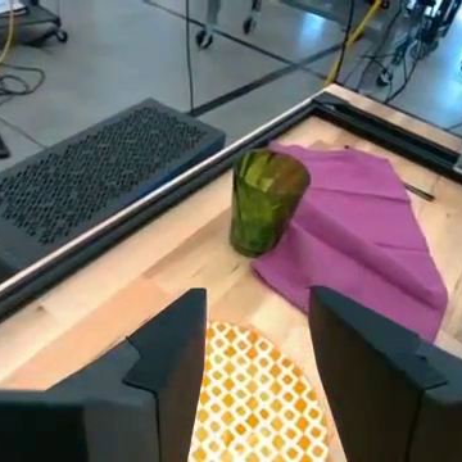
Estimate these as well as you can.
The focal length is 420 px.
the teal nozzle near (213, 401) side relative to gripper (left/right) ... no teal nozzle in this image
